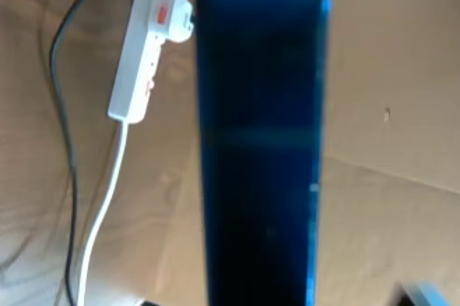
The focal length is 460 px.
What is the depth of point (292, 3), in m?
0.047
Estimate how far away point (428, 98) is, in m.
0.861
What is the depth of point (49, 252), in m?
0.465
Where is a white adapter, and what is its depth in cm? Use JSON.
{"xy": [160, 23], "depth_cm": 47.5}
